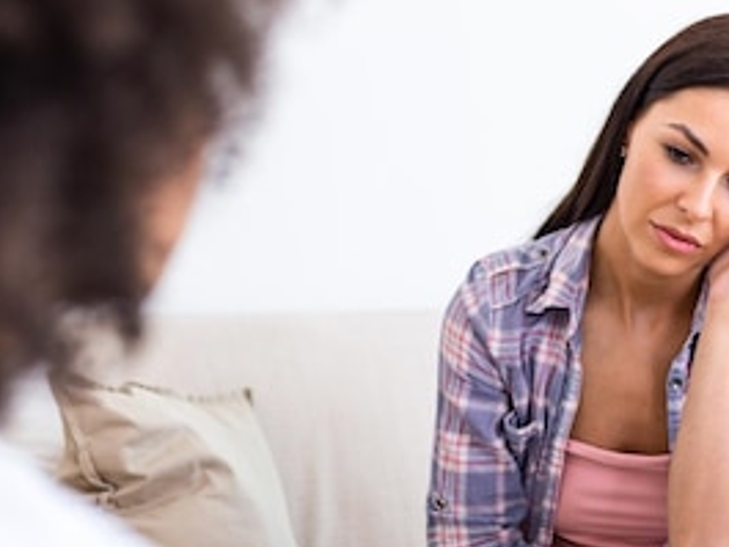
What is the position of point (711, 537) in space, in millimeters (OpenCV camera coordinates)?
(354, 271, 1630)

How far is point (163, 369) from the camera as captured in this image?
1984 millimetres

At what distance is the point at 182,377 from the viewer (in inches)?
78.5

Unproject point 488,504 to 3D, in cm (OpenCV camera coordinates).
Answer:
(13, 25, 173)

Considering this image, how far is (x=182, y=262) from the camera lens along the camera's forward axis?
2303 millimetres

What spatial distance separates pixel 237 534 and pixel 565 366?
1.30 ft

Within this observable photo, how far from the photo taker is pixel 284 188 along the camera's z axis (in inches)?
94.5

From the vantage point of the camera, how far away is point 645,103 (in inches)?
71.3

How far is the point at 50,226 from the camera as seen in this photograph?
0.54 m

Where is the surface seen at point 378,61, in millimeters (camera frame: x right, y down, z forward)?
(22, -321, 2470)

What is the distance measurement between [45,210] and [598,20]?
2.27 meters

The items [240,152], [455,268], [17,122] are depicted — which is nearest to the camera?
[17,122]

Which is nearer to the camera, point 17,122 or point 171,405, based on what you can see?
point 17,122

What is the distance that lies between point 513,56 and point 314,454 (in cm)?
87

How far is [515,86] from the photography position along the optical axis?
262 centimetres

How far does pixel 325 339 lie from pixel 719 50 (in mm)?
685

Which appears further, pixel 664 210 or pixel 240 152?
pixel 664 210

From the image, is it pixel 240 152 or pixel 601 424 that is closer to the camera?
pixel 240 152

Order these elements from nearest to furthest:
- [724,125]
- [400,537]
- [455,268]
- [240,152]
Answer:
[240,152] → [724,125] → [400,537] → [455,268]

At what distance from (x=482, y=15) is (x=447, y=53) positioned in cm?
9

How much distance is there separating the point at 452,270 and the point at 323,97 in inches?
14.3

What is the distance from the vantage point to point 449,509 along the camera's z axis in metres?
1.73

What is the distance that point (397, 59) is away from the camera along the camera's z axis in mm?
2491
